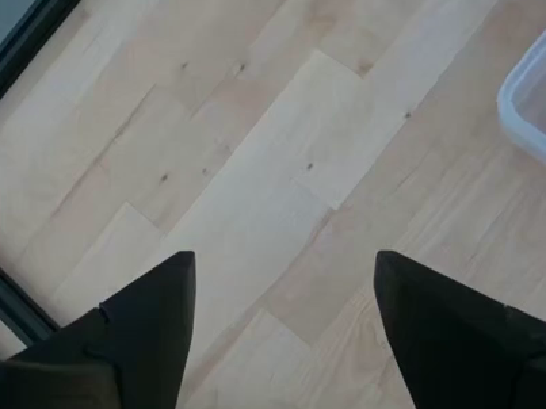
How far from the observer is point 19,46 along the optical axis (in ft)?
1.20

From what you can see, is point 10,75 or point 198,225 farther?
point 10,75

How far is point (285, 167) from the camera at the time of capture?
0.34 m

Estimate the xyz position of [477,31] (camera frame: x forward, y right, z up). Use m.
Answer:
(0.345, 0.158, 0.134)

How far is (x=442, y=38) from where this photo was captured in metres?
0.35

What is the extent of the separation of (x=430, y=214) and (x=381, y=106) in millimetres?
91

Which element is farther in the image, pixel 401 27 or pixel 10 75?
pixel 10 75

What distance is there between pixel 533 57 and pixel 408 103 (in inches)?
3.33

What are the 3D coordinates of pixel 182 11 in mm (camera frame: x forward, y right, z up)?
(374, -79, 168)

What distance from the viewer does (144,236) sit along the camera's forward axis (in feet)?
1.15

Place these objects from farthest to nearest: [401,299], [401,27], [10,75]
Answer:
[10,75]
[401,27]
[401,299]

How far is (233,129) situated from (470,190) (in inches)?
7.30

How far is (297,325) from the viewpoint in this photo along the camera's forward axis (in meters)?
0.33

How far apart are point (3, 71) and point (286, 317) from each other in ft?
1.05

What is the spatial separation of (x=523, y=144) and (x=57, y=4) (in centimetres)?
39.9

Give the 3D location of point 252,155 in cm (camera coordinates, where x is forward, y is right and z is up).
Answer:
(34.9, -1.7, 3.9)

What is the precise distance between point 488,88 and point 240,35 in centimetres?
19.9

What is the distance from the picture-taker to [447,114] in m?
0.34

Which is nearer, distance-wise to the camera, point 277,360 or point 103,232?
point 277,360

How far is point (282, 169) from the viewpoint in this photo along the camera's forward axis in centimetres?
34.5

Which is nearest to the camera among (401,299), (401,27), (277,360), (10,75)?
(401,299)

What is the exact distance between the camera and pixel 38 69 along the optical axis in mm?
381

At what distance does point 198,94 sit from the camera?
361 mm
